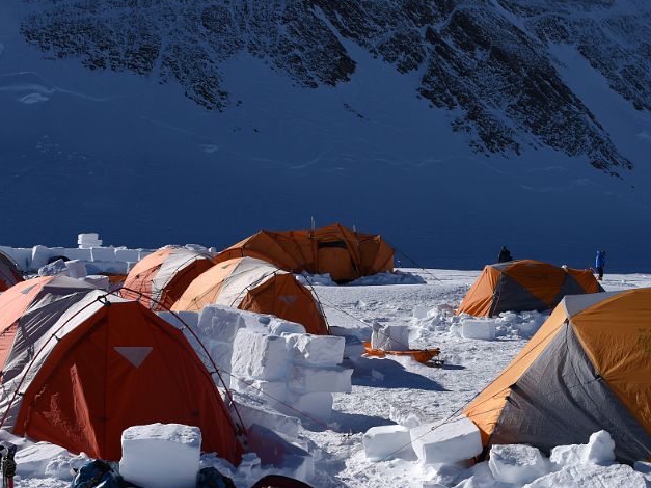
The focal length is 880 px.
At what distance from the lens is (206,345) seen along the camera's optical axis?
9.16m

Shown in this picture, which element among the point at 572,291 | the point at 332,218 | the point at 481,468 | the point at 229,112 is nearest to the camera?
the point at 481,468

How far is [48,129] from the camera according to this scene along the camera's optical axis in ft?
114

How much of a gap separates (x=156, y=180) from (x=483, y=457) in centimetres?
2826

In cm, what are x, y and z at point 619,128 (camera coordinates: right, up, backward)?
(1631, 647, -4826)

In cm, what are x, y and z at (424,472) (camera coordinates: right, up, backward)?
(67, -156, -589)

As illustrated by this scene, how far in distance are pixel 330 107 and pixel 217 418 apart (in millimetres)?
36488

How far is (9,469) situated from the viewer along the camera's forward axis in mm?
4747

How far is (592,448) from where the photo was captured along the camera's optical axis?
214 inches

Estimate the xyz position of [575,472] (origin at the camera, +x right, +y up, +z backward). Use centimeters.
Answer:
(155, -142, -527)

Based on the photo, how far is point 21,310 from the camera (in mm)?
7358

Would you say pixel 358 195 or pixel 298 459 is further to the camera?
pixel 358 195

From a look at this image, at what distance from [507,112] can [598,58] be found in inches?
445

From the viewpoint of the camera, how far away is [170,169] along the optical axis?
1340 inches

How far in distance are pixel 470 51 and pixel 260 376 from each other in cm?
4316

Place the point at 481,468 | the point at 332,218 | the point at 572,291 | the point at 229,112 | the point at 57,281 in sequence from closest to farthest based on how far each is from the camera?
the point at 481,468 → the point at 57,281 → the point at 572,291 → the point at 332,218 → the point at 229,112

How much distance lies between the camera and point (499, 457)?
565 cm

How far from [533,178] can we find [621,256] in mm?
9994

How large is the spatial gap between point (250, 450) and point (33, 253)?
14.0 meters

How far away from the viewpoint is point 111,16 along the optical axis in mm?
42516

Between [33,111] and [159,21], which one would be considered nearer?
[33,111]

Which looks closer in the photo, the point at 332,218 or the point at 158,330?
the point at 158,330

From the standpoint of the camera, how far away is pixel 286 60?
43816mm
